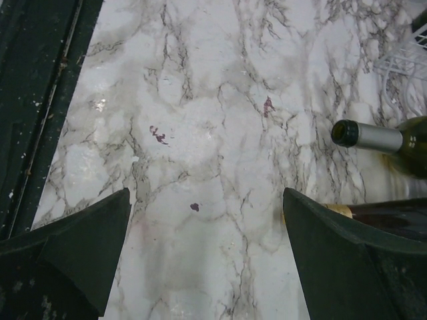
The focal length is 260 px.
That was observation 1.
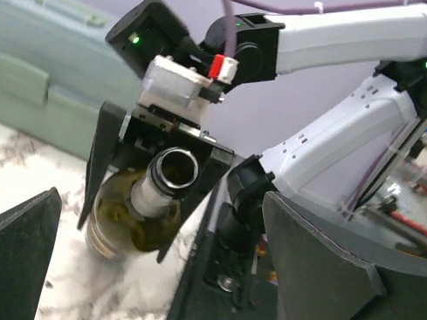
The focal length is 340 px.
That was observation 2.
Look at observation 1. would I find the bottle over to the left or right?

Right.

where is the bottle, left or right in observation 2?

Left.

